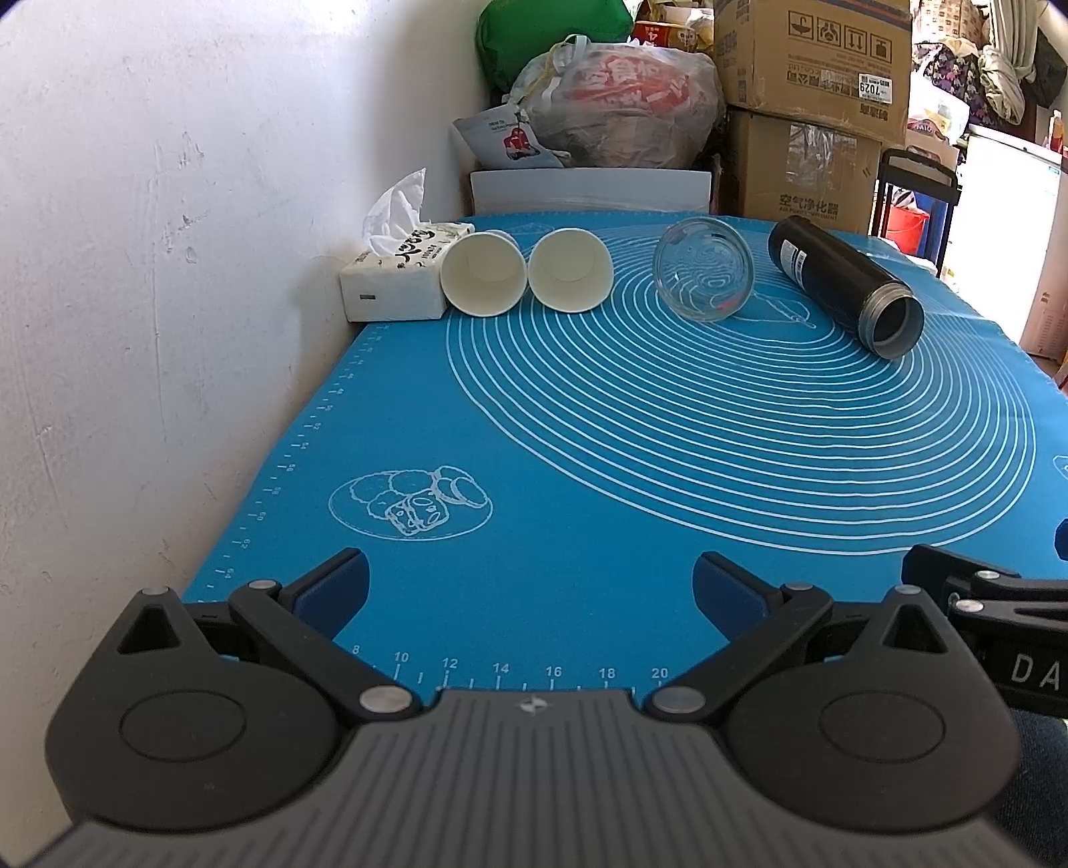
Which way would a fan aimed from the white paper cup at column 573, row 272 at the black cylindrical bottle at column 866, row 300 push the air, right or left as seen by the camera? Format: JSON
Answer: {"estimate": "right"}
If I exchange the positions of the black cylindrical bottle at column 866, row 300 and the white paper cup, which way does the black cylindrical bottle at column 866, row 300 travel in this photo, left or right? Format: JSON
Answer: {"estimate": "left"}
